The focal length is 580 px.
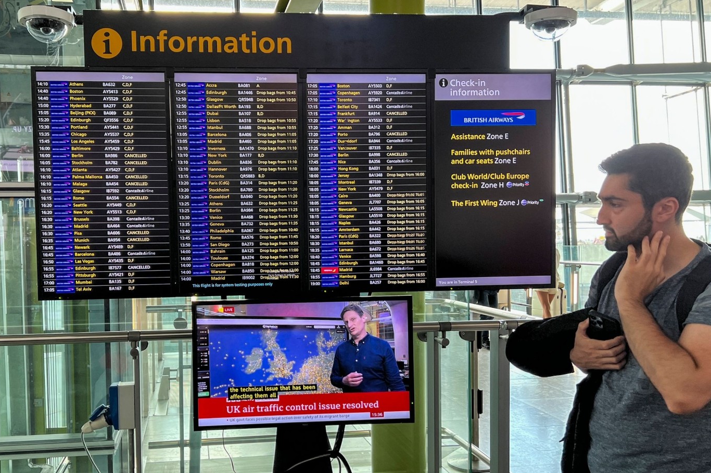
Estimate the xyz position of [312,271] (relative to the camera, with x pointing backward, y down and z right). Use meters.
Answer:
(-2.02, 0.12, -0.15)

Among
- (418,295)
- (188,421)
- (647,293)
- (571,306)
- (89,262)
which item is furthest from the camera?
(571,306)

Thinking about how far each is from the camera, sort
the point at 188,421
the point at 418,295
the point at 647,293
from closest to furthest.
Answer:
1. the point at 647,293
2. the point at 188,421
3. the point at 418,295

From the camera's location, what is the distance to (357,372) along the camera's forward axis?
189cm

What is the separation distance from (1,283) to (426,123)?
10.4ft

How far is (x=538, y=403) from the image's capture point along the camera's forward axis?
6168 millimetres

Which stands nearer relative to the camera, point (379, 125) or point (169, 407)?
point (379, 125)

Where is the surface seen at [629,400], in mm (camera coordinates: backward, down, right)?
(-1529, 434, 723)

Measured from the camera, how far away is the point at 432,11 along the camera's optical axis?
8.44 meters

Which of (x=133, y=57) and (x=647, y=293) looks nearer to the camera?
(x=647, y=293)

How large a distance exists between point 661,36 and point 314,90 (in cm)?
905

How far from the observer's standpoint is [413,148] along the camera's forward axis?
2051 mm

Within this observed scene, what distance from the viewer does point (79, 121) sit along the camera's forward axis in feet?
6.35

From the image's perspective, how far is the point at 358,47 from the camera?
6.85ft

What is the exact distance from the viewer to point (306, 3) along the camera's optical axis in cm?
290

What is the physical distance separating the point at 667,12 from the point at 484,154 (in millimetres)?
9016

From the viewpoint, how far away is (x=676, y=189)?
1538 mm

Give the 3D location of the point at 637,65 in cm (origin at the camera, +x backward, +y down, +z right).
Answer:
(-572, -169, 279)

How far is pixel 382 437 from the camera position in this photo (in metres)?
2.30

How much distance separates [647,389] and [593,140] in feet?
26.7

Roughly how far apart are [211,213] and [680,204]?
143cm

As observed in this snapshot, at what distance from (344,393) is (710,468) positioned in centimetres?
103

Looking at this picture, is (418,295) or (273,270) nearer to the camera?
(273,270)
